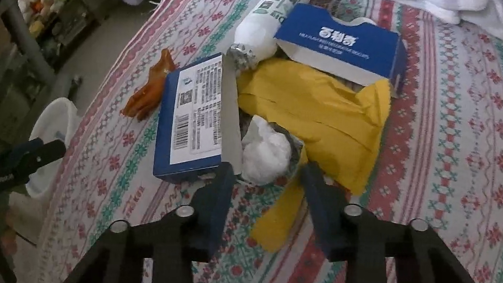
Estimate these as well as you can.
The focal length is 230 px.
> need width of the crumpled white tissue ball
3.2 centimetres
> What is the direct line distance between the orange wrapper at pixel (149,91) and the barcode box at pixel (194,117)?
7.7 centimetres
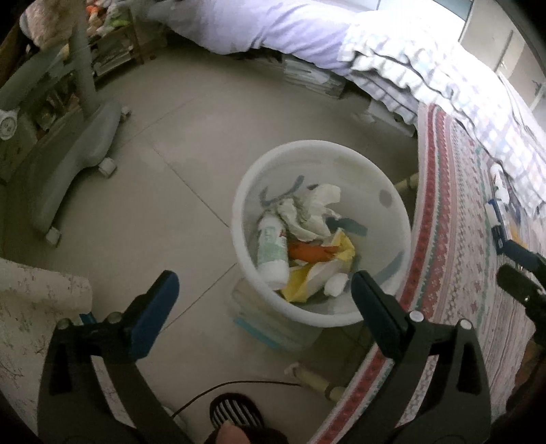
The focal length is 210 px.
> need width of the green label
3.4 centimetres
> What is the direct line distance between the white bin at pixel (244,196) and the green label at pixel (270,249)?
9.4 centimetres
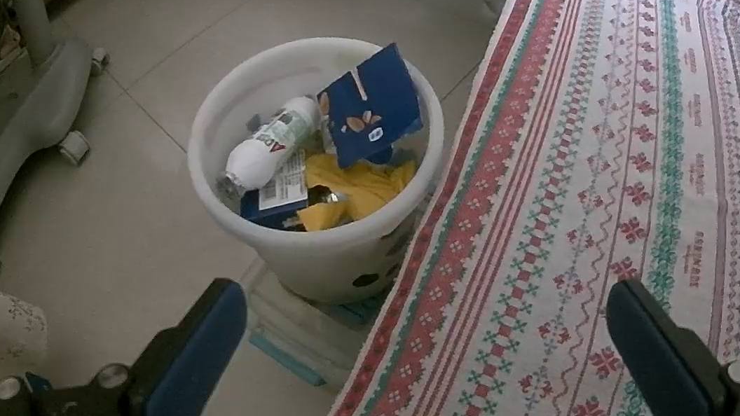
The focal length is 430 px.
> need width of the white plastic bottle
3.4 centimetres
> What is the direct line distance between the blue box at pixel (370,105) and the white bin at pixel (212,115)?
12.2 centimetres
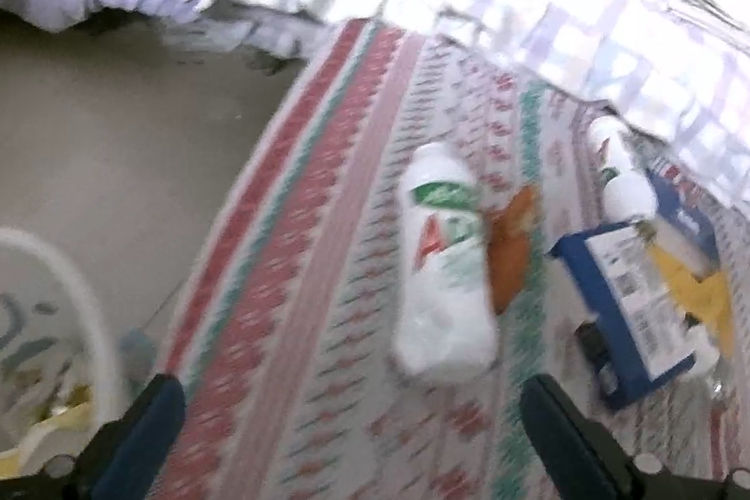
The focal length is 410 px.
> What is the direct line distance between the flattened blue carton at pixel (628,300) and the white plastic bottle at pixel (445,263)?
10.1 centimetres
